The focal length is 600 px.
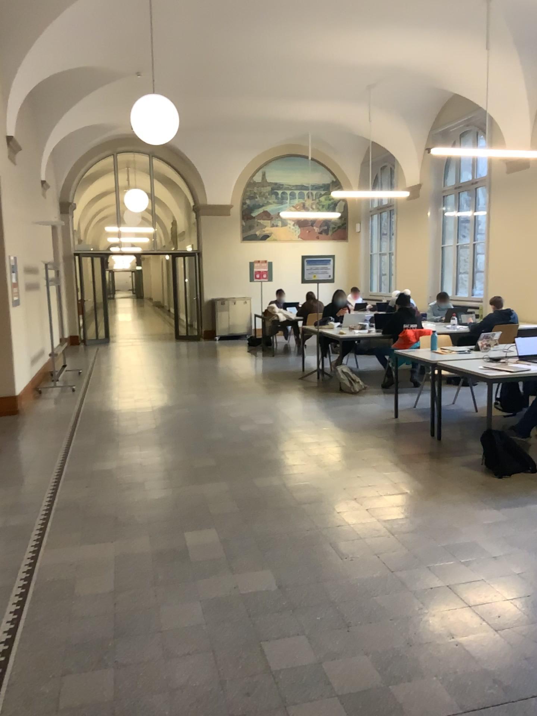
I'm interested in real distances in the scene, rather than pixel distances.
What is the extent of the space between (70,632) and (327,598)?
1.17 metres

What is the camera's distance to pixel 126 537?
11.6 feet

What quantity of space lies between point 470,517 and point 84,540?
2.36 m

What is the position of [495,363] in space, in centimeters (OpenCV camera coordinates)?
(184, 11, 483)

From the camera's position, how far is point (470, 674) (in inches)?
90.5

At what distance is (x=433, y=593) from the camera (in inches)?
113

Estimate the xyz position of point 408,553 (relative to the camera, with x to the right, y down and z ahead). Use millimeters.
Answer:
(771, 1114, 3266)

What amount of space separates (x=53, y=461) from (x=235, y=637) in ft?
9.36

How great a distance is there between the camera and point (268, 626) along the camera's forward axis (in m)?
2.61

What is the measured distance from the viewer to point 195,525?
12.1 ft

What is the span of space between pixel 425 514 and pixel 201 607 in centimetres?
166

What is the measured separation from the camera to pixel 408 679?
89.2 inches

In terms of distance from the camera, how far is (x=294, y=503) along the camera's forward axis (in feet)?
13.2

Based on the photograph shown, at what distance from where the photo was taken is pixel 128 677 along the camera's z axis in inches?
90.8

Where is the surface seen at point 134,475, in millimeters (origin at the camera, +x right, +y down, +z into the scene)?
(-1021, 961, 4578)

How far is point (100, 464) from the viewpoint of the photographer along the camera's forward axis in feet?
15.8
